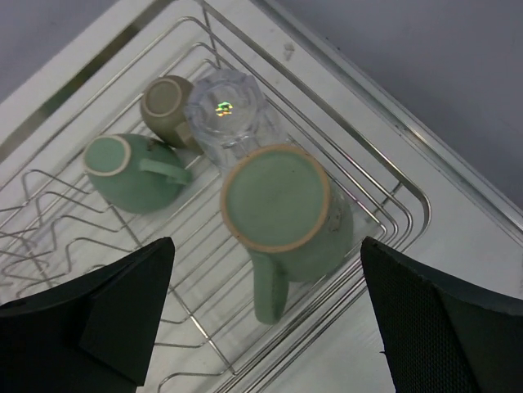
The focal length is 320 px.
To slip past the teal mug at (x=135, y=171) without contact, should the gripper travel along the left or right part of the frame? right
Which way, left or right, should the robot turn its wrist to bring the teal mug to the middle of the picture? left
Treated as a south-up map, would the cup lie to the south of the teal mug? yes
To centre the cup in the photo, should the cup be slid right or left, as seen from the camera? right
